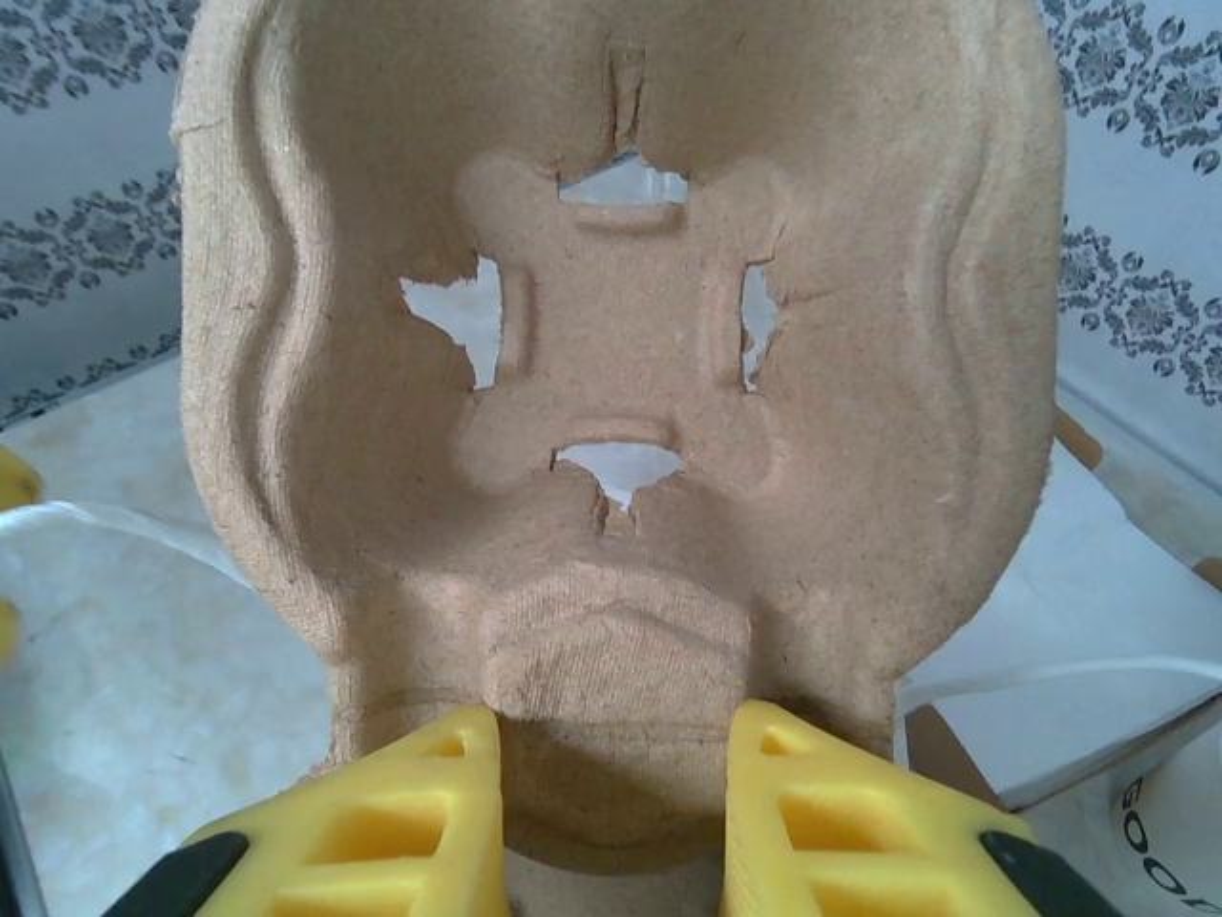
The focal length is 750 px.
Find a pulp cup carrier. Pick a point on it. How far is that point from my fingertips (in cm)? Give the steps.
Where the fingertips would meet: at (616, 750), depth ~ 9.3 cm
Pulp cup carrier: at (611, 287), depth ~ 12.9 cm
Ahead = object depth - fingertip depth = 12.9 - 9.3 = 3.6 cm
Right of the fingertips ~ -0.1 cm
Down from the fingertips ~ -6.6 cm
Distance = sqrt(ahead**2 + right**2 + down**2) = sqrt(3.6**2 + (-0.1)**2 + (-6.6)**2) = 7.5 cm
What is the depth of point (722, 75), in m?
0.108
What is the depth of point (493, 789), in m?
0.071
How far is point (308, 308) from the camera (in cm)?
8.7
